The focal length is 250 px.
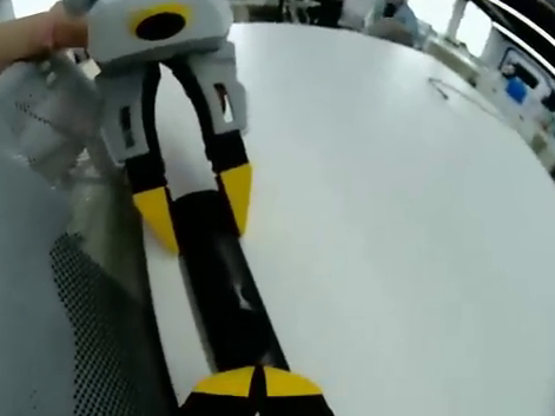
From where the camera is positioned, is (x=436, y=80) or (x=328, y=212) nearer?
(x=328, y=212)

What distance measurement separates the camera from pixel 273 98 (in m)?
0.299

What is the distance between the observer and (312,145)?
0.814ft

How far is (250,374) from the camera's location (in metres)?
0.087

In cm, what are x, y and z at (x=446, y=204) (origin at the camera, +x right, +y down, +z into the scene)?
(18.5, -1.1, 23.0)

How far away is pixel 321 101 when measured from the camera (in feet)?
1.012

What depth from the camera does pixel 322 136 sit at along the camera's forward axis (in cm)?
26.0

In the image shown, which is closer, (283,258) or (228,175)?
(228,175)

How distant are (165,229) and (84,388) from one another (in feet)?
0.376

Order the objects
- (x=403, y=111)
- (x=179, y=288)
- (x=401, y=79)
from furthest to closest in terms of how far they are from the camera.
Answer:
(x=401, y=79)
(x=403, y=111)
(x=179, y=288)

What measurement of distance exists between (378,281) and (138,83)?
20.8 centimetres

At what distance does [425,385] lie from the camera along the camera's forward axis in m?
0.123

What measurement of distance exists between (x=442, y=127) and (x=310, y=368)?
41.6 centimetres

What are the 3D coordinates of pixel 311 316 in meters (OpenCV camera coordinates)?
(0.023, 0.069, 0.148)

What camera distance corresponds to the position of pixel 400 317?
0.503 feet

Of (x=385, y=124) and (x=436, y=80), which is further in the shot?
(x=436, y=80)

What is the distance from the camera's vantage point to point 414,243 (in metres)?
0.194

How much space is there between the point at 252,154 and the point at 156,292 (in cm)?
14.6

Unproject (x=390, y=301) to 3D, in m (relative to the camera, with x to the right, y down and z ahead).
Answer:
(0.084, 0.064, 0.160)

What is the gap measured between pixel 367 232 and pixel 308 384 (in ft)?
0.455

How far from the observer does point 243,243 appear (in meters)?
0.174

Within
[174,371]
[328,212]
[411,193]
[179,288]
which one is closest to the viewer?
[174,371]

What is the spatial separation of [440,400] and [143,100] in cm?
28.8
